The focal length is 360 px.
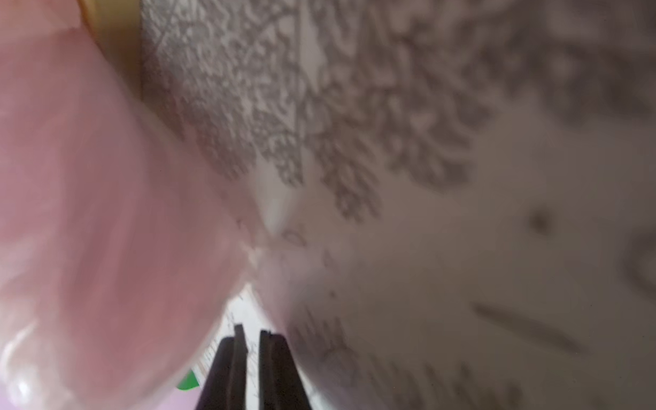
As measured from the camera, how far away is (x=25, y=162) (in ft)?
0.186

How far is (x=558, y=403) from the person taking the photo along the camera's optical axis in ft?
0.140

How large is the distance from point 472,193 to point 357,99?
14 millimetres

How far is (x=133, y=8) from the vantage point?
73mm

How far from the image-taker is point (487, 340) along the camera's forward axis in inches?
1.79

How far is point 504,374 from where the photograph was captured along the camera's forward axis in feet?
0.151

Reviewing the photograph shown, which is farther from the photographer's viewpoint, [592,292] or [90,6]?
[90,6]

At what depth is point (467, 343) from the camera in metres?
0.048

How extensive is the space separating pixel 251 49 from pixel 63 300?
0.052m

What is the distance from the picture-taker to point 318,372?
0.094m

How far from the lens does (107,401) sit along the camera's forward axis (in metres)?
0.060

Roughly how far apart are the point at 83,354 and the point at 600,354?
69 mm

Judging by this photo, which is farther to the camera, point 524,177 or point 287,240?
point 287,240

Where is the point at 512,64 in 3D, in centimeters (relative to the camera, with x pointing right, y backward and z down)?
(1.3, -2.9, -1.0)

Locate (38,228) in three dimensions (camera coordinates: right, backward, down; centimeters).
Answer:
(-5.2, -5.7, 0.5)

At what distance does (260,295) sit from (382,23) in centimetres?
8.4

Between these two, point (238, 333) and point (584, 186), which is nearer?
point (584, 186)

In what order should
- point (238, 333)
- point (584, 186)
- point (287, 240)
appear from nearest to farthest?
1. point (584, 186)
2. point (287, 240)
3. point (238, 333)

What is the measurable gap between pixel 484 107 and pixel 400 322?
1.32 inches

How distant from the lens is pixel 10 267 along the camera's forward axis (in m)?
0.055

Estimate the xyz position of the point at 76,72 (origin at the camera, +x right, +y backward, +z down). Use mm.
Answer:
(-53, -64, -26)

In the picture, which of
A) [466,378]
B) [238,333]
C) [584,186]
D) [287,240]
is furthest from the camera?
[238,333]

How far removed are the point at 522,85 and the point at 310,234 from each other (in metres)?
0.041
